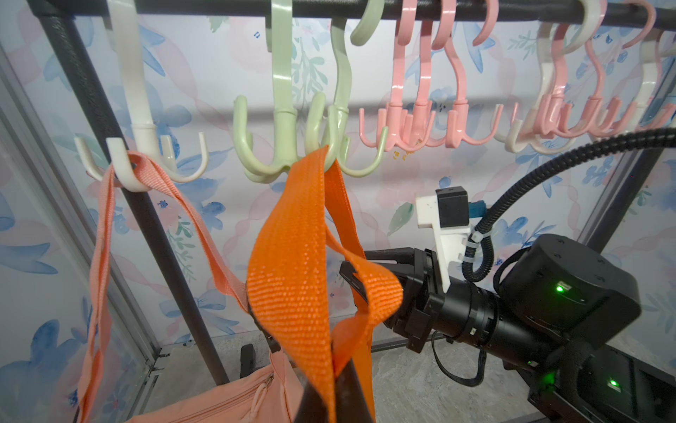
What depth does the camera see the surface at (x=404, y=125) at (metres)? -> 0.225 metres or so.
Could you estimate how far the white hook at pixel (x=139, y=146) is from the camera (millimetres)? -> It's about 173 millimetres away.
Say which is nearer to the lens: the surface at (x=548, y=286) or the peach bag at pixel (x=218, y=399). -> The nearer one is the surface at (x=548, y=286).
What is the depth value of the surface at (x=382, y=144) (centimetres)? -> Approximately 21.8 centimetres.
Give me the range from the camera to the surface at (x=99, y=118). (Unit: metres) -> Roughly 0.176 metres from the viewpoint.
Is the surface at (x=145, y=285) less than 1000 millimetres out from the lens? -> yep
